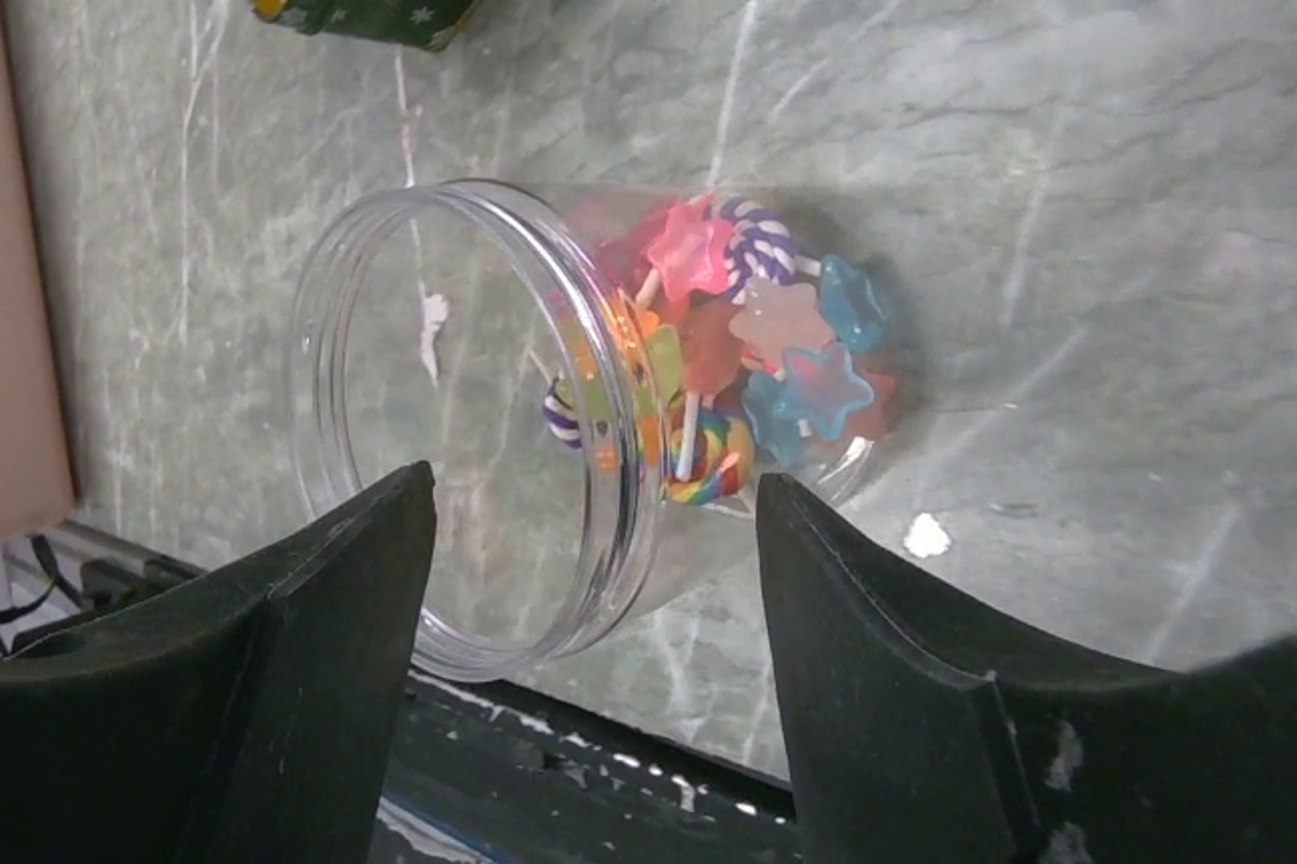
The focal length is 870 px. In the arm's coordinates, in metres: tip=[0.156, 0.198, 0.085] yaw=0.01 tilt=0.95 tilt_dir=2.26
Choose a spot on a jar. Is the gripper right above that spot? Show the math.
Jar: at (500, 353)
Spot straight below the gripper: (727, 443)
Gap right in the picture: about -0.111 m
Gap up in the picture: about 0.003 m
Picture right, in the arm's axes = (cos(yaw), sin(yaw)) = (cos(0.01), sin(0.01)) = (1.000, 0.010)
Picture up, in the arm's axes = (-sin(yaw), cos(yaw)) = (-0.010, 1.000)
Move = gap right * picture right + gap up * picture up = -0.111 * (1.000, 0.010) + 0.003 * (-0.010, 1.000) = (-0.111, 0.002) m
Goal = tip + move = (0.156, 0.198) + (-0.111, 0.002) = (0.045, 0.200) m
Length of the move = sqrt((-0.111)^2 + 0.002^2) = 0.111 m
Lined up (within 0.02 m)? 0.111 >= 0.02, so no
